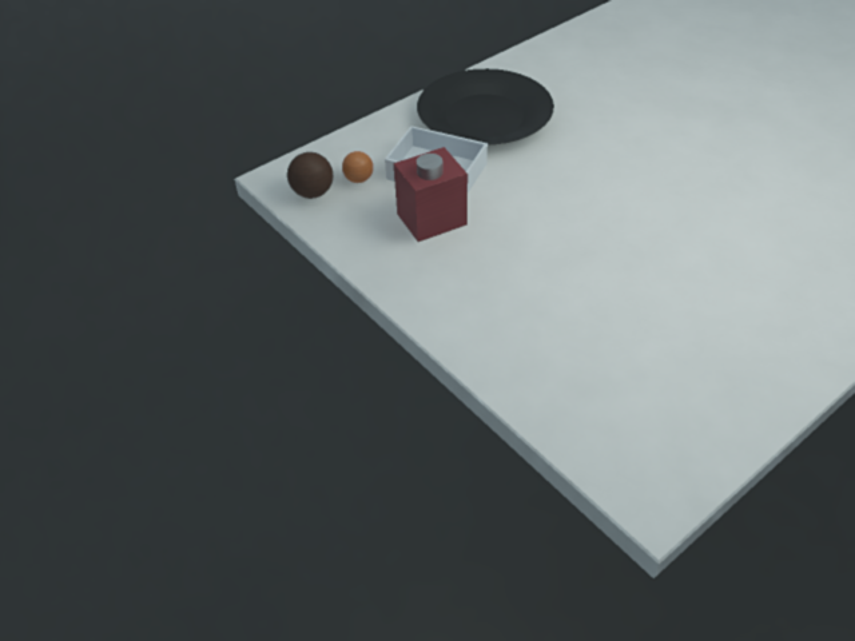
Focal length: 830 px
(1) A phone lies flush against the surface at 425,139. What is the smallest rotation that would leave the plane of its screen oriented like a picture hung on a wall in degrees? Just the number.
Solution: 0
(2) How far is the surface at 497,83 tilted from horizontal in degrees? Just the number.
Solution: 24
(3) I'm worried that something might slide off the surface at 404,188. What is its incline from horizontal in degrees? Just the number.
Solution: 89
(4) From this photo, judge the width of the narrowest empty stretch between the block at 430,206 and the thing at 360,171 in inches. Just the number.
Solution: 2.6
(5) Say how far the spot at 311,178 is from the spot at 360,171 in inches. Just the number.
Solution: 2.5
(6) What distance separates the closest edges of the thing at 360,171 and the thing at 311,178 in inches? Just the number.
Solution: 0.5
